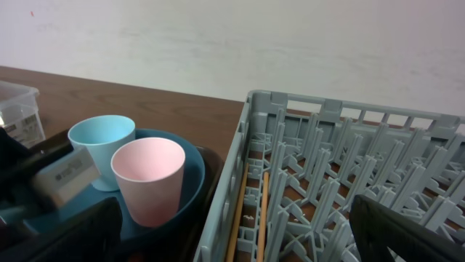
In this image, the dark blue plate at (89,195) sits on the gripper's left.
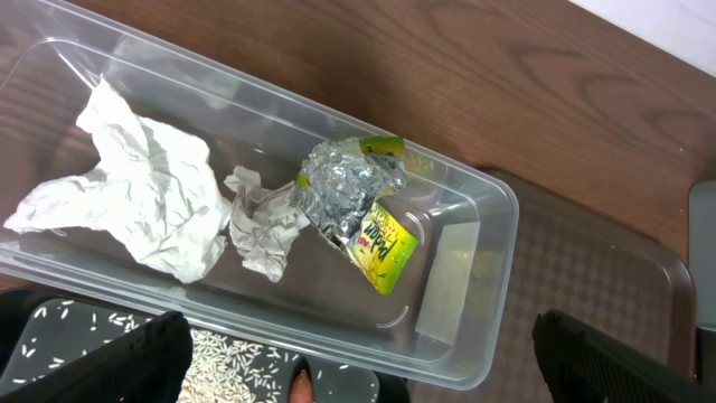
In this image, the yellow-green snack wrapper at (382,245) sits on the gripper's right.
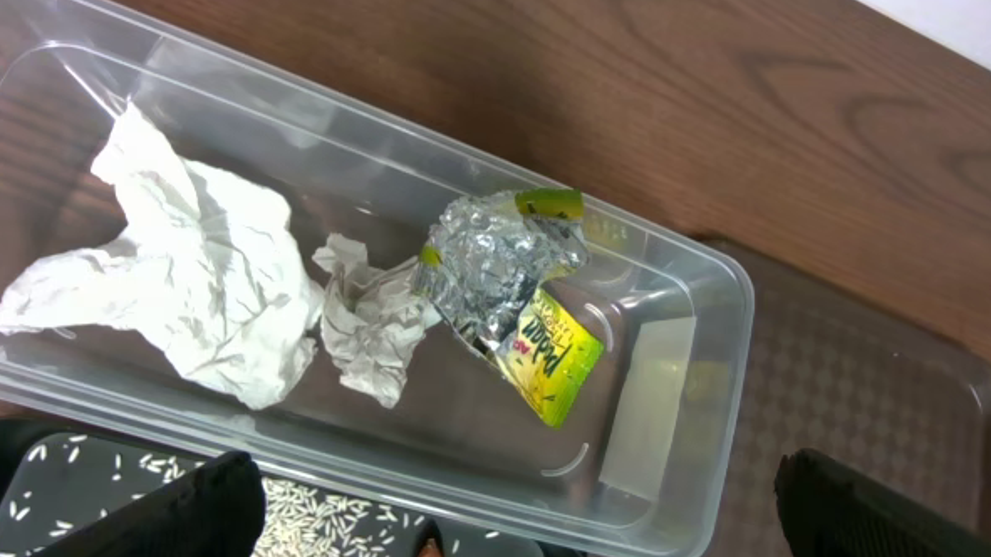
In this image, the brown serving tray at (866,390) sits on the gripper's right.
